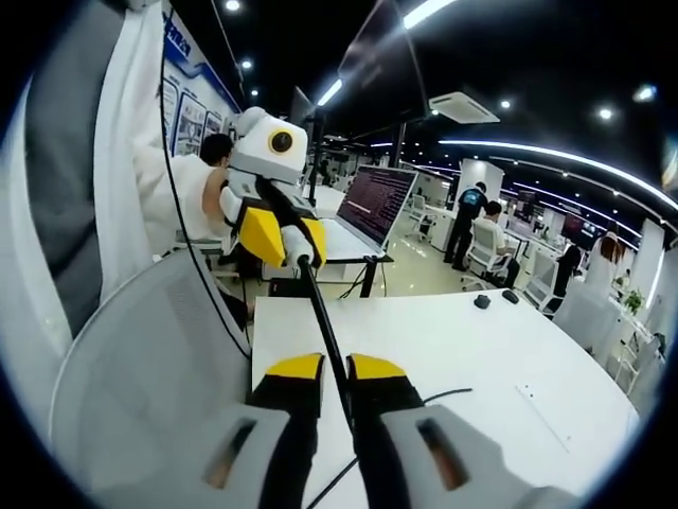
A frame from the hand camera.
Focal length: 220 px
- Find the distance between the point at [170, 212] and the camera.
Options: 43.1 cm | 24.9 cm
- 24.9 cm
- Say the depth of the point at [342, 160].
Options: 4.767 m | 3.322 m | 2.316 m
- 4.767 m
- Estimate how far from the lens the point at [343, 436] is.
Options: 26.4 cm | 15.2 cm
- 26.4 cm
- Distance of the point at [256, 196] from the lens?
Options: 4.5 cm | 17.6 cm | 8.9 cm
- 17.6 cm
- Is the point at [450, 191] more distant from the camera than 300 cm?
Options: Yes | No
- Yes
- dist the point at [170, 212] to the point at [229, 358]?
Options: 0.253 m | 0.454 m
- 0.253 m
